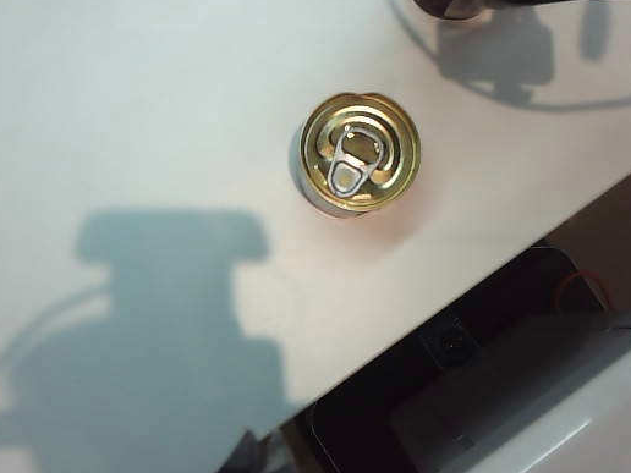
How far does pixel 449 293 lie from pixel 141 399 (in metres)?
0.16

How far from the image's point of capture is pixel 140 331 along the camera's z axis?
0.27 meters

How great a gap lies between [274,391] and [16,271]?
0.14m

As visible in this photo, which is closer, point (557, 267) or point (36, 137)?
point (36, 137)

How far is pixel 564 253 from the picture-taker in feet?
3.36

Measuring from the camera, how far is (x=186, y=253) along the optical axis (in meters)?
0.27

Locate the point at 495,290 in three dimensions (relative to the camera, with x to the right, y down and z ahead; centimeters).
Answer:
(31.9, 9.5, 98.3)

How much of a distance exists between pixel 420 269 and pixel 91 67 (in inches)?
7.53

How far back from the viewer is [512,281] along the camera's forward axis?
0.99 metres

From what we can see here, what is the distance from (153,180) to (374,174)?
0.11 m

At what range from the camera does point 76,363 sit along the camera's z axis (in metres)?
0.26

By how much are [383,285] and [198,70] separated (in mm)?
142

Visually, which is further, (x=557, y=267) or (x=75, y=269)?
(x=557, y=267)

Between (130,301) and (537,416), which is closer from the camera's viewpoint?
(130,301)

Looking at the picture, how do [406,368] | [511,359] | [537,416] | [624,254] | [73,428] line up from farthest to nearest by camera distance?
[624,254]
[406,368]
[511,359]
[537,416]
[73,428]

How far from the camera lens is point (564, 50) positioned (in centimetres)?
29.6

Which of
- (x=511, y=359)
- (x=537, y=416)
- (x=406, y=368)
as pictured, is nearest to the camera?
(x=537, y=416)

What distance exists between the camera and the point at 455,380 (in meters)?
0.86

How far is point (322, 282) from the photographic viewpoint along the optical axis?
27.6 centimetres

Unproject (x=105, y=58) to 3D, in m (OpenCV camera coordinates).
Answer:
(-0.103, -0.088, 0.274)

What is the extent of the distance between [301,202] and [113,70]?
11.3 cm

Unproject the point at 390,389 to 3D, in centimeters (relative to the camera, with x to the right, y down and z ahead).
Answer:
(12.6, 25.5, 93.0)

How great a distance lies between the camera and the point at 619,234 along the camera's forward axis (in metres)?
1.08
